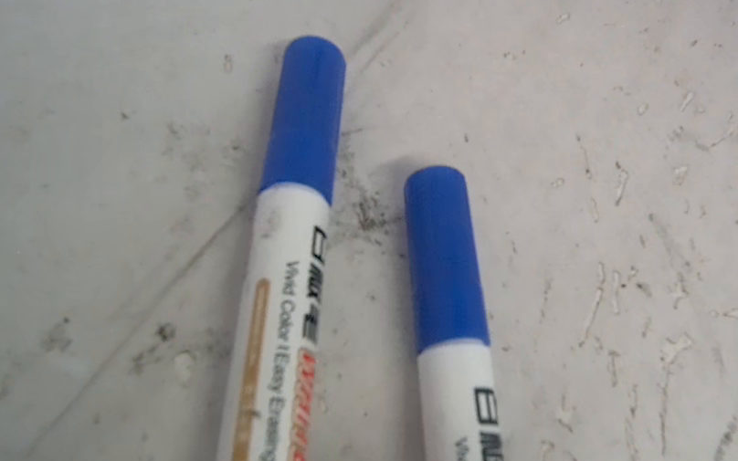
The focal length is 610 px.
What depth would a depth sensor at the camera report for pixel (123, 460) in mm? 105 mm
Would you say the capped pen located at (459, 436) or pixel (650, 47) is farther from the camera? pixel (650, 47)
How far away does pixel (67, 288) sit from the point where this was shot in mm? 116 mm
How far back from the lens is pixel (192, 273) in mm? 120 mm
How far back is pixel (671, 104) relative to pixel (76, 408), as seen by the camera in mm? 51 mm
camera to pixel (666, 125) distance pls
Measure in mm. 154 mm
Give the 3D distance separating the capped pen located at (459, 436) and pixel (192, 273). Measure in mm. 57 mm
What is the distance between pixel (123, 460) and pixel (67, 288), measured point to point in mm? 30 mm
